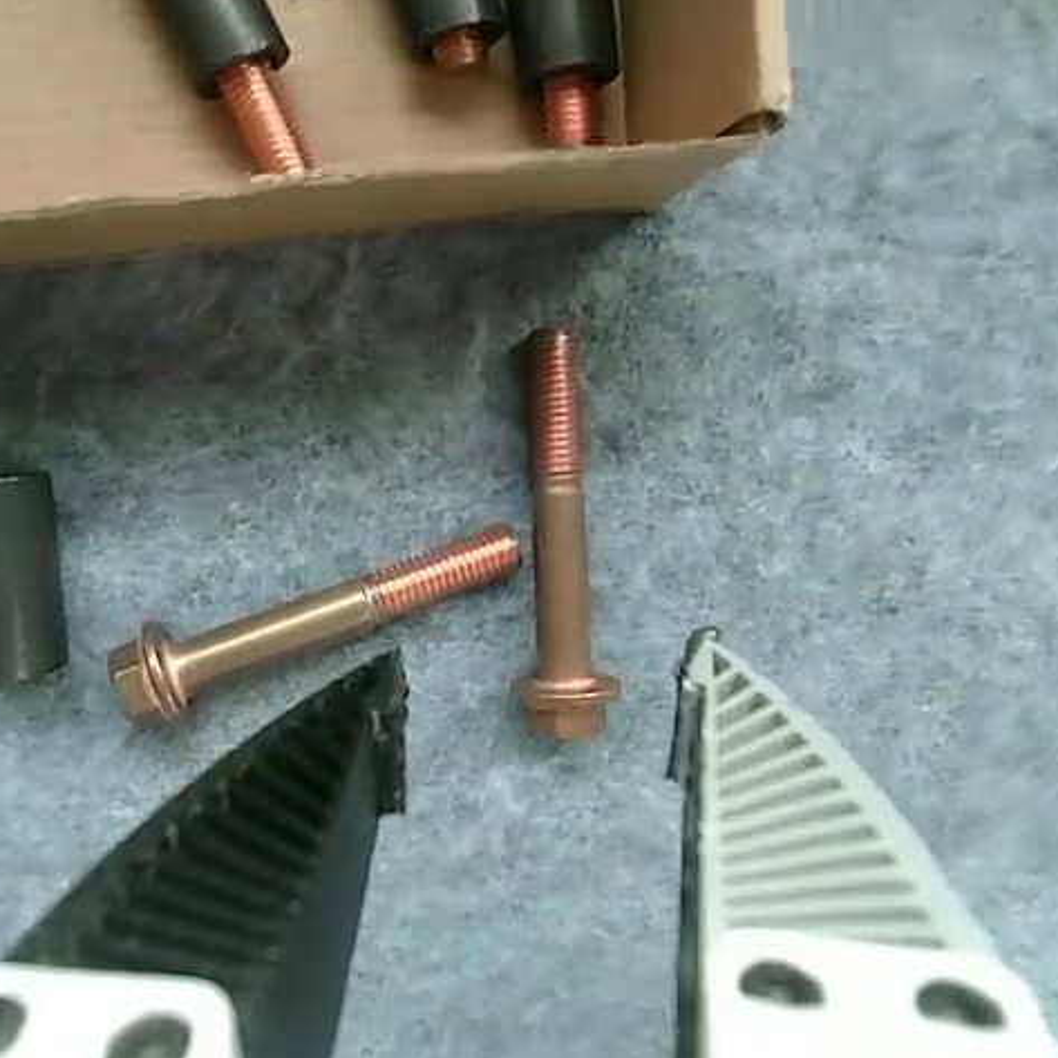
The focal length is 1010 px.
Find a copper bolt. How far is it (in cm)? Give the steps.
Position in the image: (159, 672)
Opposite edges: (119, 691), (496, 525)
Apparent span = √((496 - 119)² + (691 - 525)²) = 412 px
Physical span ≈ 7.3 cm
Depth = focal length × physical span / apparent span = 1010 × 7.3 / 412 = 17.9 cm
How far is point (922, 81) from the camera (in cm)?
19.6
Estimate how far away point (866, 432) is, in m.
0.20
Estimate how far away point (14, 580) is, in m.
0.17
